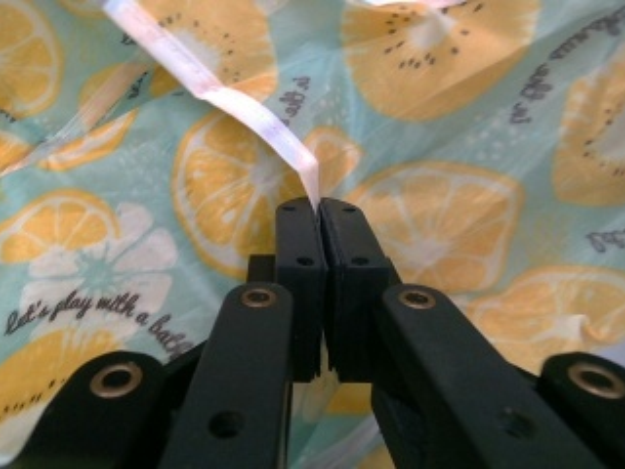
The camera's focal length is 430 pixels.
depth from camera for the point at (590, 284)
Its depth is about 11.8 cm.

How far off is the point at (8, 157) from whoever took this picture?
Roughly 15.8 cm from the viewpoint.

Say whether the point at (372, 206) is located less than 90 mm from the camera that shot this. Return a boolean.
False

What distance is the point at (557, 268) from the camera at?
Depth: 12.2 cm.

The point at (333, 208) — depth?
Roughly 10.3 cm from the viewpoint.

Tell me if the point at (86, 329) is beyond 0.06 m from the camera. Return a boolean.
True

